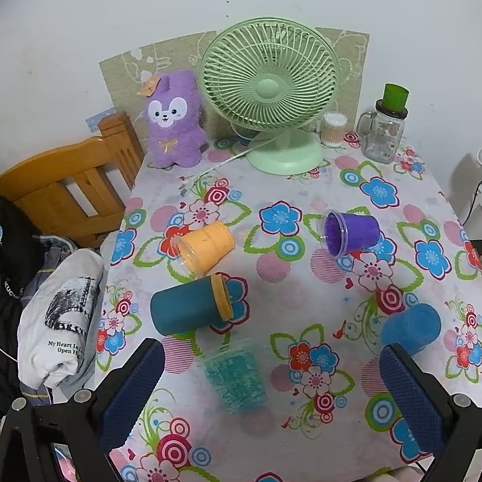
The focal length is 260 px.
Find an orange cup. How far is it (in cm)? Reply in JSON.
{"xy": [205, 248], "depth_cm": 36.8}
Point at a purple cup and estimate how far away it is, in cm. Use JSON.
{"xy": [349, 233], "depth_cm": 36.4}
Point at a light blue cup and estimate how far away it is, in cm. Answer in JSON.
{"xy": [411, 326], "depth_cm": 27.7}
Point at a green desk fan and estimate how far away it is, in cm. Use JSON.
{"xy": [270, 86], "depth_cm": 31.5}
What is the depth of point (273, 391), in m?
0.32
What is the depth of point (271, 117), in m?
0.38
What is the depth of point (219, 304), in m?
0.33
